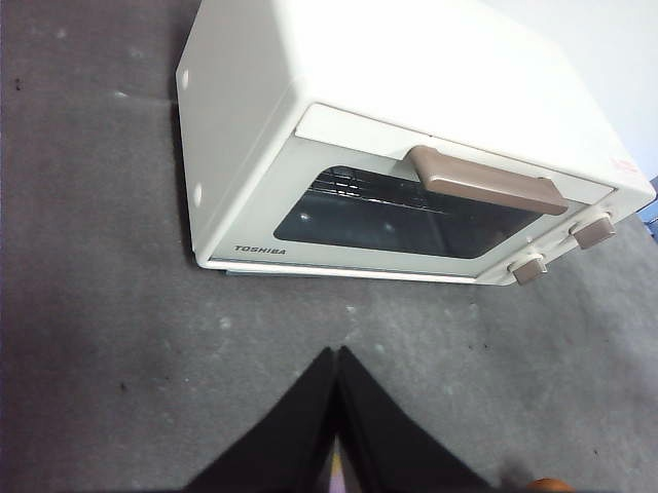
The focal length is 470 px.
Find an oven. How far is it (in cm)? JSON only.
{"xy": [412, 133], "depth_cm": 26.4}
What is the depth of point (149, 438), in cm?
29.5
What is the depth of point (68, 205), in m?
0.35
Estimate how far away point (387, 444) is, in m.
0.07
